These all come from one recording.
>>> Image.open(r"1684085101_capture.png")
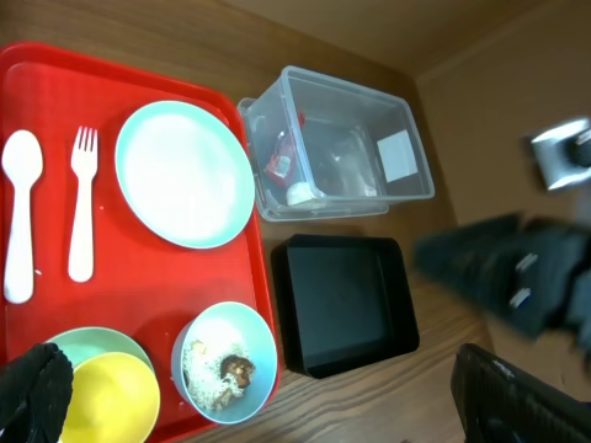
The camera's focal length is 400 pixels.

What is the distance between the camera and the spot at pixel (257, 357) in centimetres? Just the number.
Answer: 45.8
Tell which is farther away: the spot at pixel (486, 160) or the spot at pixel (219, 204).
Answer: spot at pixel (486, 160)
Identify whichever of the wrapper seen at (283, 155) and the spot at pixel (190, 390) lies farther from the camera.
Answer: wrapper seen at (283, 155)
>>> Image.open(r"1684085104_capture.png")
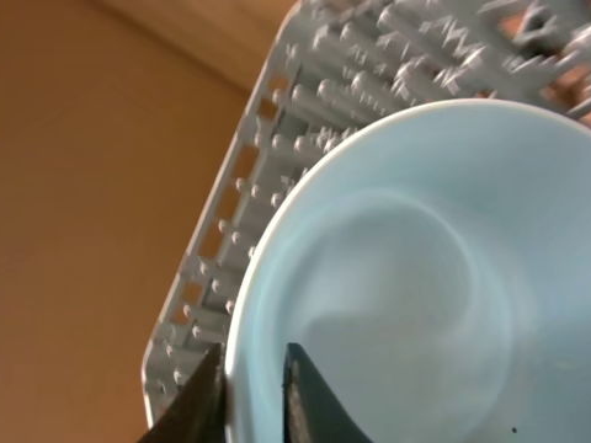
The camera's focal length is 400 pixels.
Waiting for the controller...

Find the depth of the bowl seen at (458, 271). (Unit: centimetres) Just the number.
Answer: 15.1
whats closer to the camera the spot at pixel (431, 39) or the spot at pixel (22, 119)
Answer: spot at pixel (431, 39)
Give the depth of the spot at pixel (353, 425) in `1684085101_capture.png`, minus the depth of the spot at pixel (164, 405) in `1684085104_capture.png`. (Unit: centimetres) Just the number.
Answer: 12.9
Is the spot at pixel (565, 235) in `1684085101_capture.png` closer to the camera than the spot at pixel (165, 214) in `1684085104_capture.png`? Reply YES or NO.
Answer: YES
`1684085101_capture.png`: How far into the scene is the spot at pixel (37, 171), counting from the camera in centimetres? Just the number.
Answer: 35.7
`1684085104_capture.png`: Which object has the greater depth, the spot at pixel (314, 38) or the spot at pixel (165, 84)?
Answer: spot at pixel (165, 84)
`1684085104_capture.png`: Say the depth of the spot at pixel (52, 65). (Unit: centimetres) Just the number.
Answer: 56.0
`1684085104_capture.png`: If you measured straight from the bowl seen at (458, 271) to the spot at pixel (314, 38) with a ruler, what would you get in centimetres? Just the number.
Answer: 39.4
